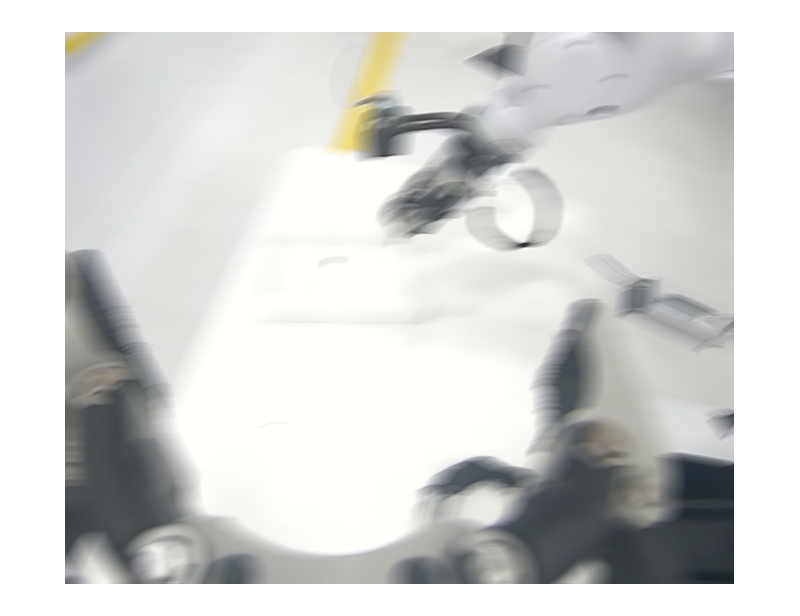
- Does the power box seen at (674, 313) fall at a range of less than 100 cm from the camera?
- no
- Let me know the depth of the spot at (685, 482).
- 95.1 cm
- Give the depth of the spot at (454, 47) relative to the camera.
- 248.0 cm
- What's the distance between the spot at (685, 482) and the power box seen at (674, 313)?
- 77.5 cm
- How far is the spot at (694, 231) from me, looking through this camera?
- 194.2 cm
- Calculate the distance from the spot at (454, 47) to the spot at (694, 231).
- 158.9 cm
